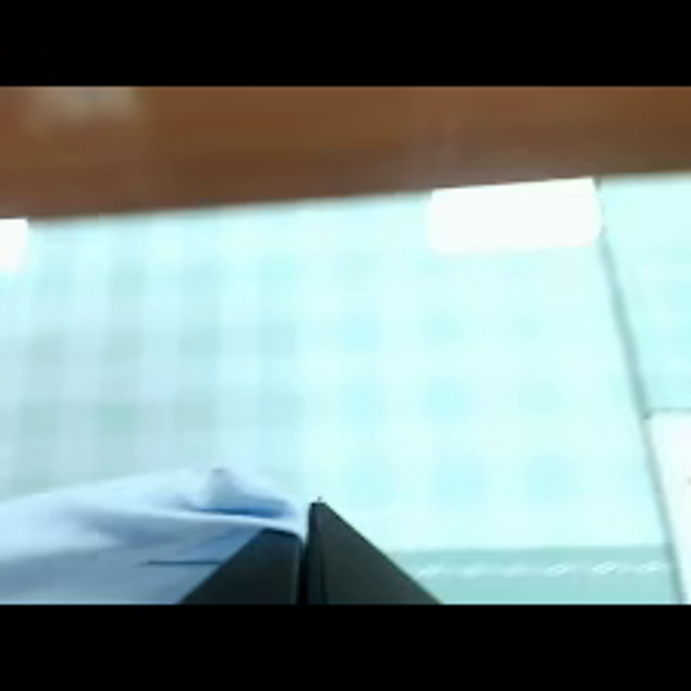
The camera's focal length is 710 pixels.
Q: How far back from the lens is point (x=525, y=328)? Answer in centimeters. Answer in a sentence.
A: The depth of point (x=525, y=328) is 68.4 cm.
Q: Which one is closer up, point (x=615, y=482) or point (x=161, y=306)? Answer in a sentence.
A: For point (x=615, y=482) versus point (x=161, y=306), closer to the camera is point (x=615, y=482).
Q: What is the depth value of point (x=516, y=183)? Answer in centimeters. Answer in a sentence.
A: The z-distance from the camera to point (x=516, y=183) is 74.9 cm.
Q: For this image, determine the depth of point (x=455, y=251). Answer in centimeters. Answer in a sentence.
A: By my estimate, point (x=455, y=251) is 72.3 cm from the camera.
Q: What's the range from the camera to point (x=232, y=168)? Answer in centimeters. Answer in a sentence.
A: From where the picture was taken, point (x=232, y=168) is about 78.9 cm away.
